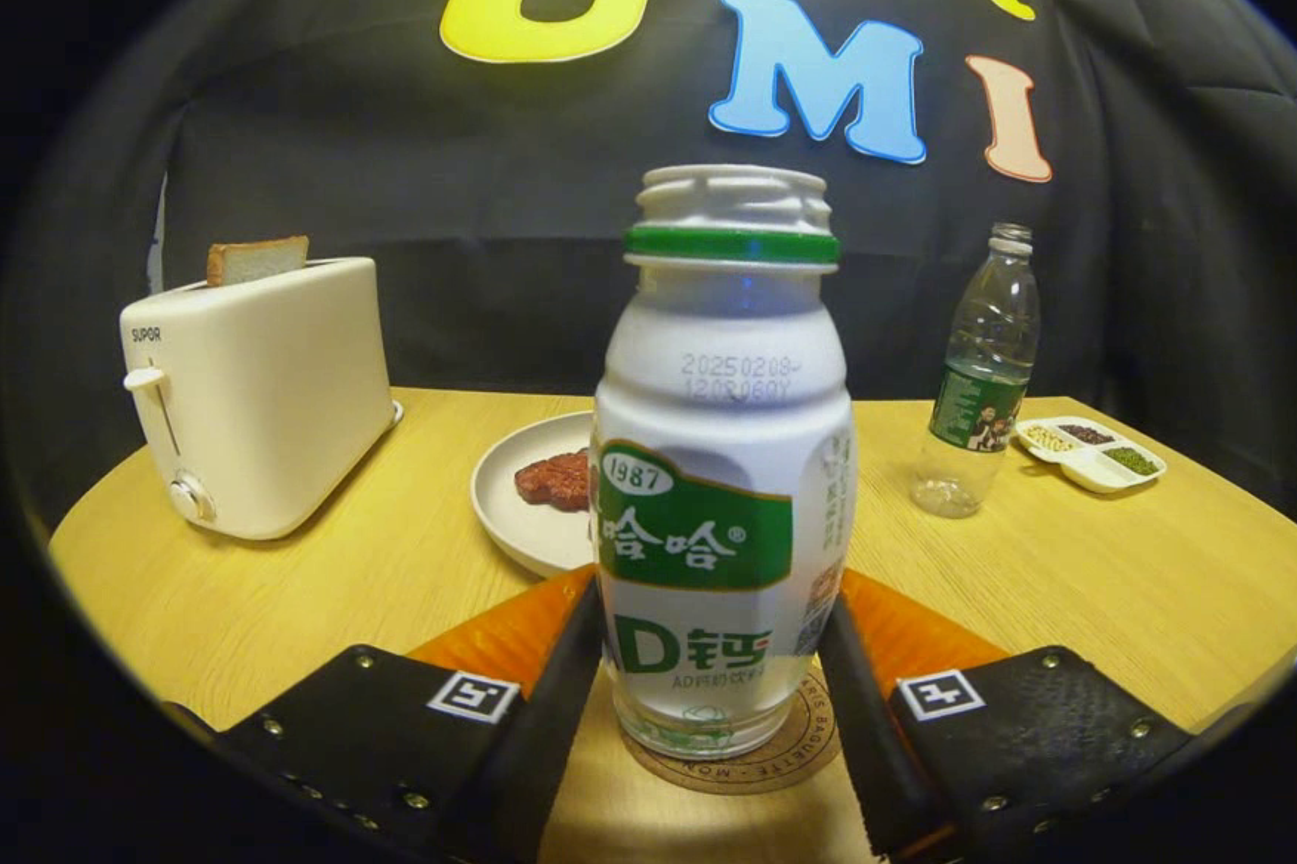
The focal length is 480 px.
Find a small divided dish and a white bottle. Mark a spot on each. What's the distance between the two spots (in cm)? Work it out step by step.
Small divided dish: pixel (1093, 450), depth ≈ 37.4 cm
White bottle: pixel (722, 465), depth ≈ 7.6 cm
Gap across the image ≈ 38.2 cm
Depth gap = 37.4 - 7.6 = 29.8 cm
Total distance = sqrt(gap across the image^2 + depth gap^2) = sqrt(38.2^2 + 29.8^2) = 48.4 cm
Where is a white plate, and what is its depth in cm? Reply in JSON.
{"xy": [512, 494], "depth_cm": 28.2}
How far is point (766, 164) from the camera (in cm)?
56.7
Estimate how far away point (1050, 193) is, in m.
0.693
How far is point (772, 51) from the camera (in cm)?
51.5
